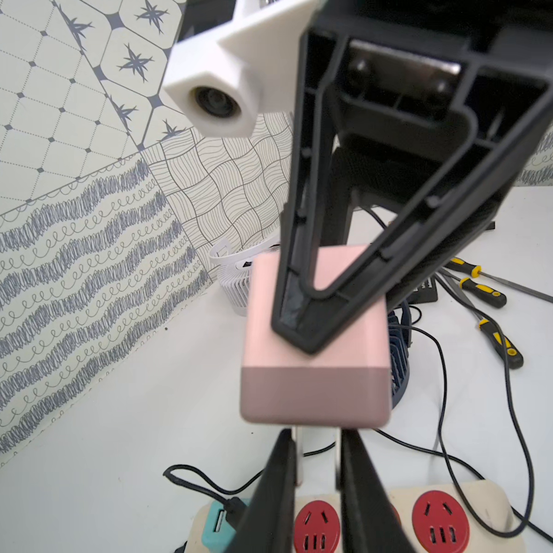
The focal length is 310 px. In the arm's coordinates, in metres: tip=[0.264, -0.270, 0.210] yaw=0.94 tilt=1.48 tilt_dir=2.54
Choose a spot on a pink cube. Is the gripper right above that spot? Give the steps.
Pink cube: pixel (313, 392)
Spot straight below the gripper: (319, 445)
Offset right in the image ≈ 0.008 m
Offset up in the image ≈ -0.005 m (as if seen from straight overhead; perspective puts the point's pixel above the landing spot)
Image right, in the arm's axes = (cos(yaw), sin(yaw)) = (cos(0.94), sin(0.94)) = (0.590, 0.808)
Image up, in the arm's axes = (-sin(yaw), cos(yaw)) = (-0.808, 0.590)
Move = offset right · image right + offset up · image up = 0.008 · (0.590, 0.808) + (-0.005) · (-0.808, 0.590) = (0.009, 0.004) m
Goal = tip + move = (0.264, -0.270) + (0.009, 0.004) = (0.273, -0.266) m
Distance to move = √(0.009² + 0.004²) = 0.010 m
Lined up (within 0.02 m)? 0.010 < 0.02, so yes
